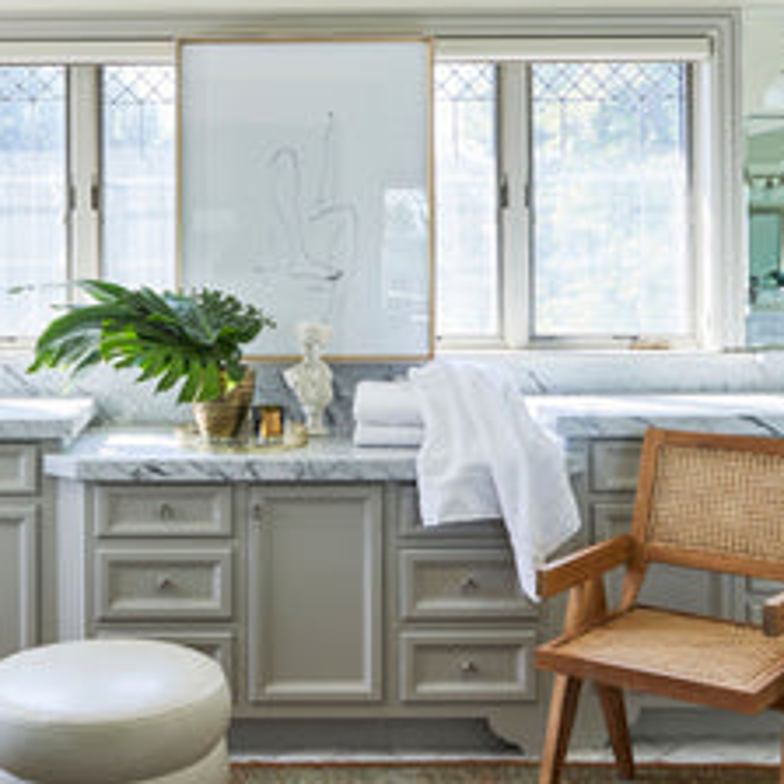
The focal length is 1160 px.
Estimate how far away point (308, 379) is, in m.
3.666
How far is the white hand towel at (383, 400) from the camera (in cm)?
327.7
